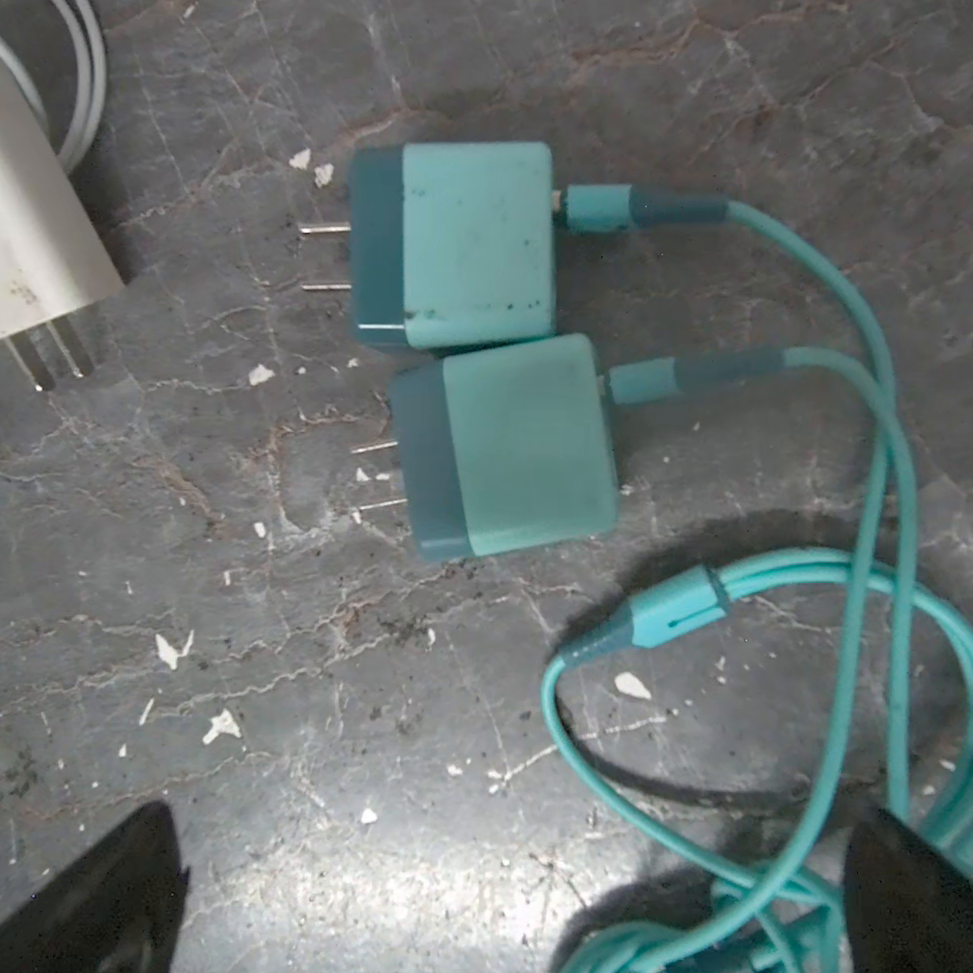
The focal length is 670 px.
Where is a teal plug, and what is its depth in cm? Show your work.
Position in the image: (501, 423)
Edge pixels: (402, 466), (608, 431)
Apparent size = sqrt((608 - 402)^2 + (466 - 431)^2) = 209 px
Real size: about 4.5 cm
Depth = focal length * real size / apparent size = 670 * 4.5 / 209 = 14.4 cm
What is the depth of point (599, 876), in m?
0.170
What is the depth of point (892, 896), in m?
0.083
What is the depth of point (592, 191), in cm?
14.8
